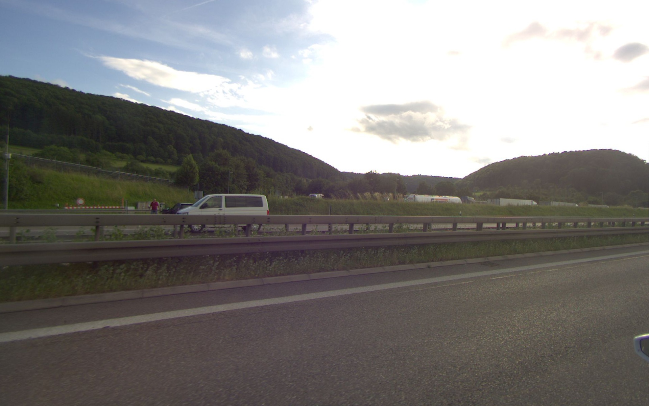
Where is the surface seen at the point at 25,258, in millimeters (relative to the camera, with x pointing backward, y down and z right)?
(-4946, 759, -4475)

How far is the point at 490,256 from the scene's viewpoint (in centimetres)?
1004

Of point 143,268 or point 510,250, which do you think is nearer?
point 143,268

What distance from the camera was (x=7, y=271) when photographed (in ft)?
16.8

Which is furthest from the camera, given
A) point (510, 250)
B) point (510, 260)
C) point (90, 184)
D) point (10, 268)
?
point (90, 184)

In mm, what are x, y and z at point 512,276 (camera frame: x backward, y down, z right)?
(-7383, 1511, 4118)

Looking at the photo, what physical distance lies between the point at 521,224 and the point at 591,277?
5.42 meters

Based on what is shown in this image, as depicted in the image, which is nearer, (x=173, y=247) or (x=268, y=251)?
(x=173, y=247)

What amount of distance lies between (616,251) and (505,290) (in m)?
9.38

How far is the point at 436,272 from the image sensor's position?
7.62 m

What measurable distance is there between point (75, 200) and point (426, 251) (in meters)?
40.2

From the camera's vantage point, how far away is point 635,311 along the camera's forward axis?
495 cm

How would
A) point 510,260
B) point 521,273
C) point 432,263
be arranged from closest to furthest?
1. point 521,273
2. point 432,263
3. point 510,260

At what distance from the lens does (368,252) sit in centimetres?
821

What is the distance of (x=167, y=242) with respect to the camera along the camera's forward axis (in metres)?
5.91

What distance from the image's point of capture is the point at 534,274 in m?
7.56

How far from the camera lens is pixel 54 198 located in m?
37.7

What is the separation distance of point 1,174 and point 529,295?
46237 millimetres

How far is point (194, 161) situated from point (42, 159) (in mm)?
19918

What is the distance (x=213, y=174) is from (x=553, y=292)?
65.5 m

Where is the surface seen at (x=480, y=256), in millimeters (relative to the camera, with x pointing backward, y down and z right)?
(-9822, 1445, 4522)

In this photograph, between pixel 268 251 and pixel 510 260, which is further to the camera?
pixel 510 260

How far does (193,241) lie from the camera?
6.17 meters
